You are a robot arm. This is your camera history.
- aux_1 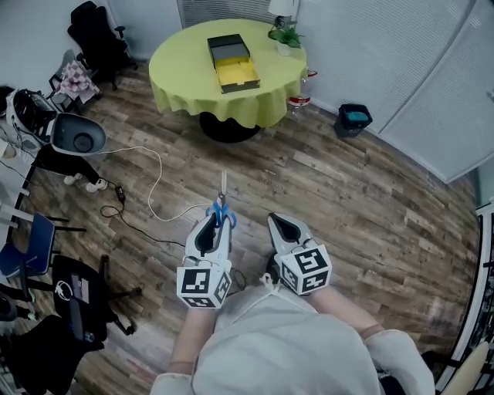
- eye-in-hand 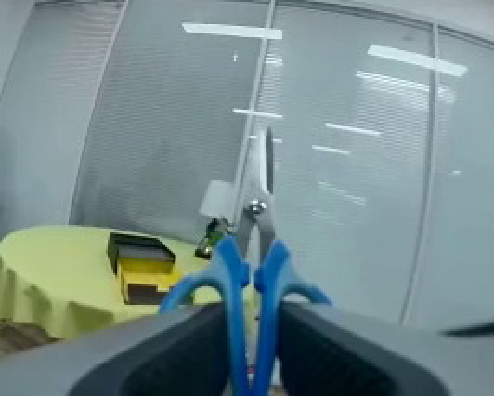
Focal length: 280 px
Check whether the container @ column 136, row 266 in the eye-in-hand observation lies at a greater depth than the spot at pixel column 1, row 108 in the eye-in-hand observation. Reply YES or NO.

NO

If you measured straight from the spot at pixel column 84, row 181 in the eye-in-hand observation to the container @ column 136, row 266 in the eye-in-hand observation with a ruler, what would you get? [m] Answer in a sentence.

A straight line from the spot at pixel column 84, row 181 in the eye-in-hand observation to the container @ column 136, row 266 in the eye-in-hand observation would be 1.13 m long.

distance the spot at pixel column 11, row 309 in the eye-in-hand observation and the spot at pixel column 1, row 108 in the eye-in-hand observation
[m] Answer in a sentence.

The spot at pixel column 11, row 309 in the eye-in-hand observation and the spot at pixel column 1, row 108 in the eye-in-hand observation are 2.13 m apart.

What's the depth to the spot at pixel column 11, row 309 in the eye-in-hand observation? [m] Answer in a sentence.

Seen from the camera, the spot at pixel column 11, row 309 in the eye-in-hand observation lies at a depth of 0.61 m.

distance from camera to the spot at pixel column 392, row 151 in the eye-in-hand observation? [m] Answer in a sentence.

The spot at pixel column 392, row 151 in the eye-in-hand observation has a depth from the camera of 1.50 m.

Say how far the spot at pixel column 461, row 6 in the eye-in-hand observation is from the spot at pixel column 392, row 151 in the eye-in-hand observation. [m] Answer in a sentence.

The spot at pixel column 461, row 6 in the eye-in-hand observation and the spot at pixel column 392, row 151 in the eye-in-hand observation are 1.27 m apart.

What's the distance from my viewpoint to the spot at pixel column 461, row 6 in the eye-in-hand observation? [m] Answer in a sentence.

Judging by eye, the spot at pixel column 461, row 6 in the eye-in-hand observation is 1.43 m from the camera.

